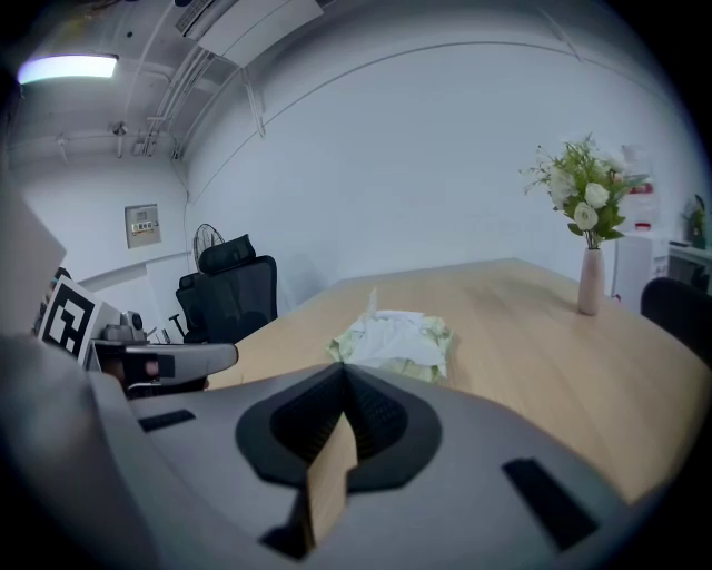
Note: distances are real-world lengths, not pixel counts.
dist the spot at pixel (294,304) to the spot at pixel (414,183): 1.182 meters
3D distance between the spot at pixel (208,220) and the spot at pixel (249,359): 2.120 meters
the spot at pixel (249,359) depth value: 0.332 meters
